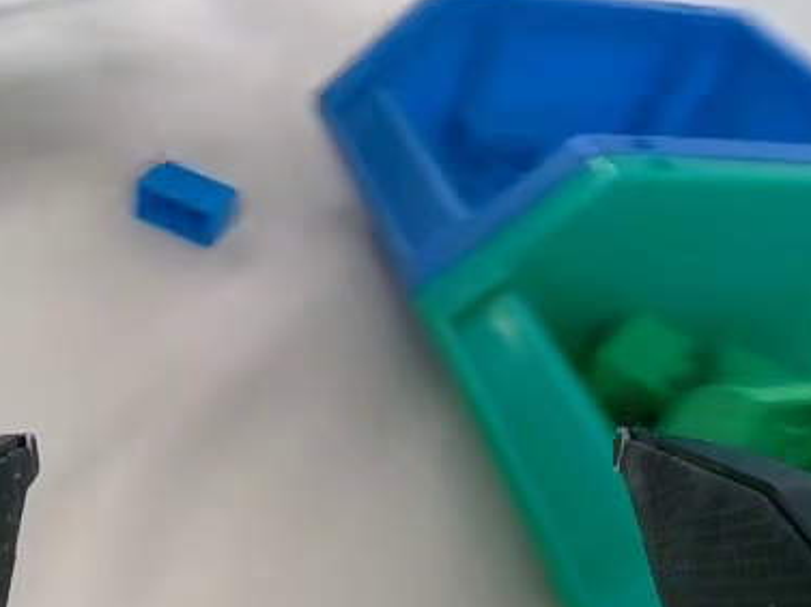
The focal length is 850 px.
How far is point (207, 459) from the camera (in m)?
0.232
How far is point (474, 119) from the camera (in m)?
0.333
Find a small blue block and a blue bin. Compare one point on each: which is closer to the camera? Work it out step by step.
Small blue block: at (190, 205), depth ≈ 28.9 cm
Blue bin: at (454, 119), depth ≈ 33.1 cm
Depths: 28.9 < 33.1
Closer to the camera: small blue block
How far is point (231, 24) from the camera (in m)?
0.430
